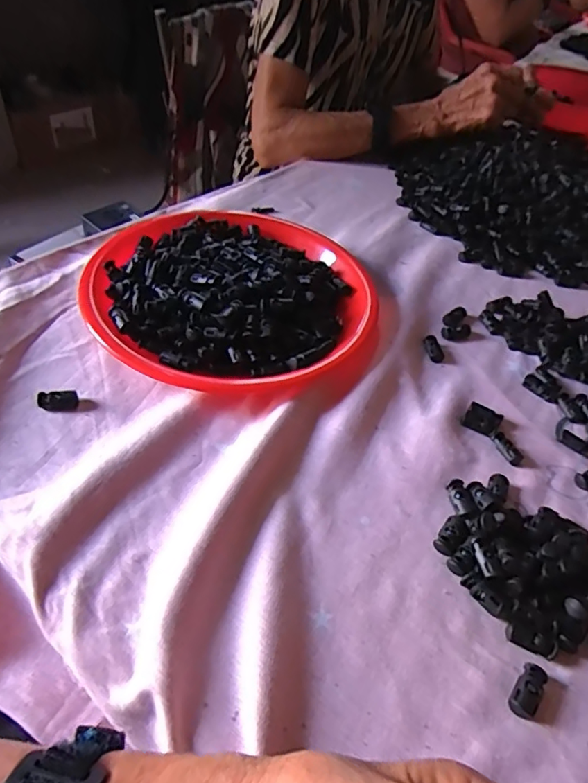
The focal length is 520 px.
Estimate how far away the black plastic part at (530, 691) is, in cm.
28.4
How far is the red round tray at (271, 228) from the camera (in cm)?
48.7
